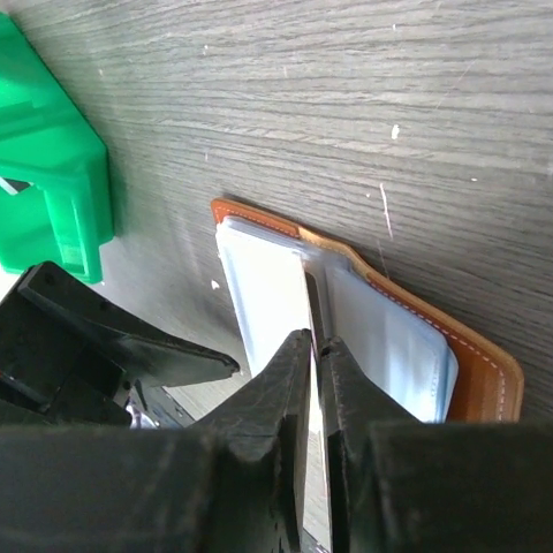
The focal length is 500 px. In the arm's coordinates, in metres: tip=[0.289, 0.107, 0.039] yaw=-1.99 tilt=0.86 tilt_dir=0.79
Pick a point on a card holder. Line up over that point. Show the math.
Card holder: at (433, 363)
Going straight down, the gripper lands at: (368, 310)
Offset right in the picture: about 0.028 m
Offset up in the picture: about -0.003 m
Picture right, in the arm's axes = (cos(yaw), sin(yaw)) = (cos(-1.99), sin(-1.99)) = (-0.407, -0.913)
Picture up, in the arm's axes = (-sin(yaw), cos(yaw)) = (0.913, -0.407)
Move = offset right * picture right + offset up * picture up = 0.028 * (-0.407, -0.913) + (-0.003) * (0.913, -0.407) = (-0.014, -0.024) m
Target = tip + move = (0.289, 0.107) + (-0.014, -0.024) = (0.275, 0.083) m
Distance to move = sqrt((-0.014)^2 + (-0.024)^2) = 0.028 m
Lined up before moving (within 0.02 m)? 0.028 >= 0.02, so no
